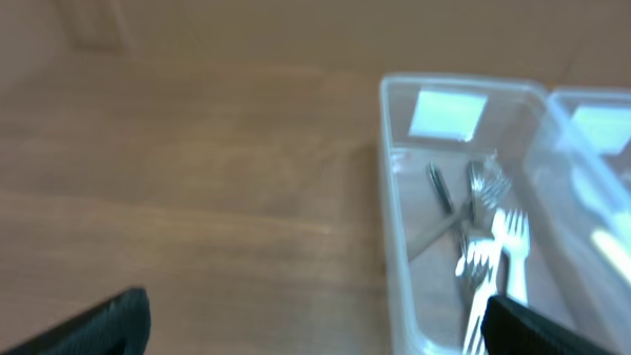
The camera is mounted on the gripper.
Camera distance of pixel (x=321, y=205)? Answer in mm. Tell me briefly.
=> The z-distance from the camera to pixel (x=321, y=205) is 381 mm.
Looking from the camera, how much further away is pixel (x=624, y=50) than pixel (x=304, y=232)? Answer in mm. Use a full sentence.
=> Along the optical axis, pixel (x=624, y=50) lies beyond pixel (x=304, y=232) by 208 mm.
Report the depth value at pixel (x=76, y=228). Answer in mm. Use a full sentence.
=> From where the picture was taken, pixel (x=76, y=228) is about 352 mm away.
